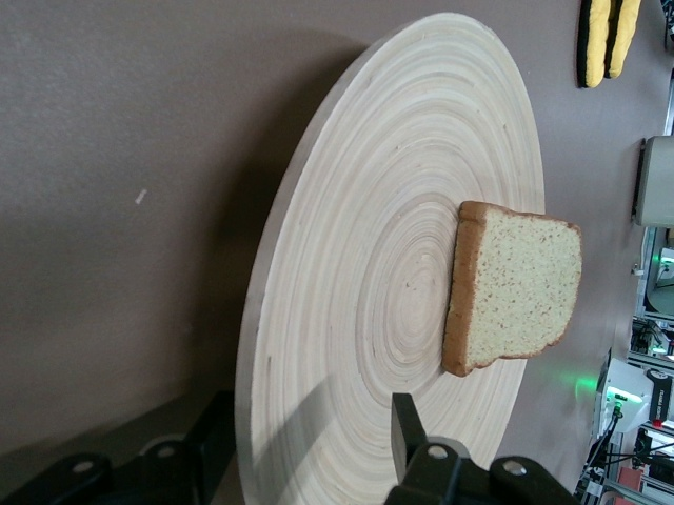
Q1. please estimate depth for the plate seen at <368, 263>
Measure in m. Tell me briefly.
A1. Depth: 0.199 metres.

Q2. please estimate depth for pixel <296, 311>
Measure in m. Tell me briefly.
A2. Depth: 0.144 metres.

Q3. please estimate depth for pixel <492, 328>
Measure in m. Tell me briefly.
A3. Depth: 0.280 metres.

